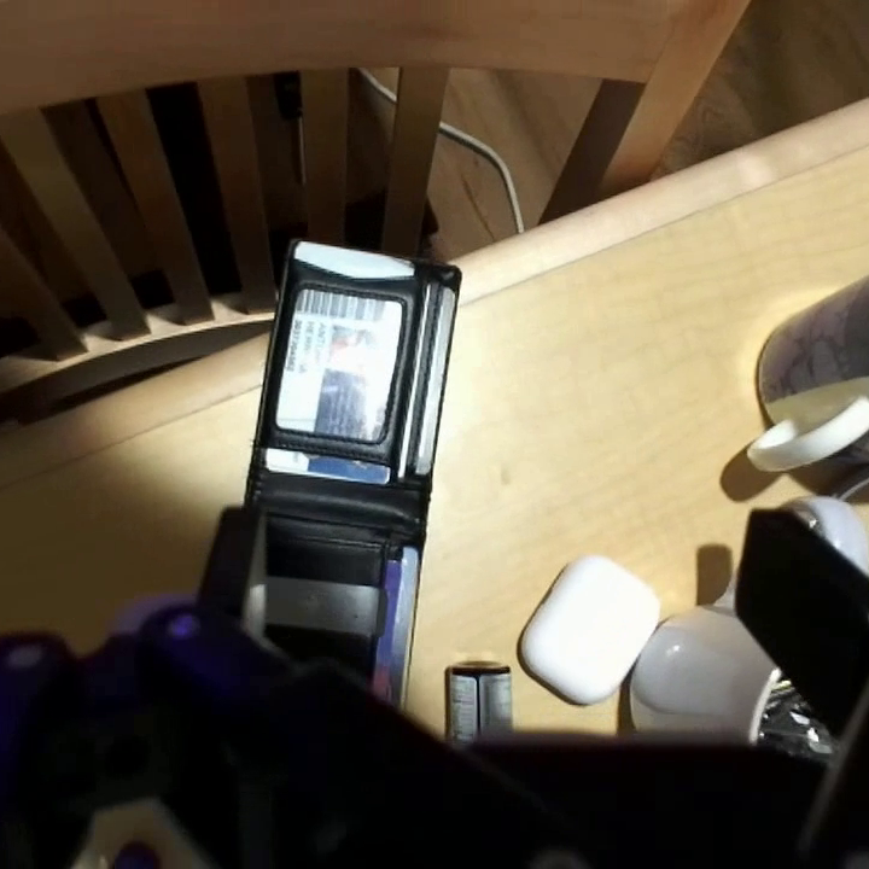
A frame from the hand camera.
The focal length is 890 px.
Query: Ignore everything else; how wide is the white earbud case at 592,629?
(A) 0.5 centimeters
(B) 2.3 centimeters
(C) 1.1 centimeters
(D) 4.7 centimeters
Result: D
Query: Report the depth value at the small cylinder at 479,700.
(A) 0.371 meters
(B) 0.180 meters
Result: A
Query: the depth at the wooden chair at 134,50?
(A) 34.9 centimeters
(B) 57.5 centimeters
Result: A
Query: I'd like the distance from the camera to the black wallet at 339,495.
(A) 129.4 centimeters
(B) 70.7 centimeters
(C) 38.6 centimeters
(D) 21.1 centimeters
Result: C
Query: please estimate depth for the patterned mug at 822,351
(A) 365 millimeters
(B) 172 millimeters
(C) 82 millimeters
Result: A
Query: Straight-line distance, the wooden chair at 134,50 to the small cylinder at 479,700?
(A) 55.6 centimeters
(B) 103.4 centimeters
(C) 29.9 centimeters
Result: C
